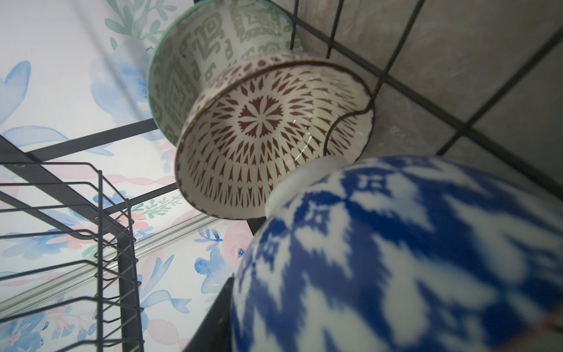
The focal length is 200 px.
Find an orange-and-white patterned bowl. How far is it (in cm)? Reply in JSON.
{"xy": [262, 116], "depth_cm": 14.0}
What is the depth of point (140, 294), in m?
0.534
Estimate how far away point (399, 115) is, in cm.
10.7
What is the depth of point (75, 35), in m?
0.229
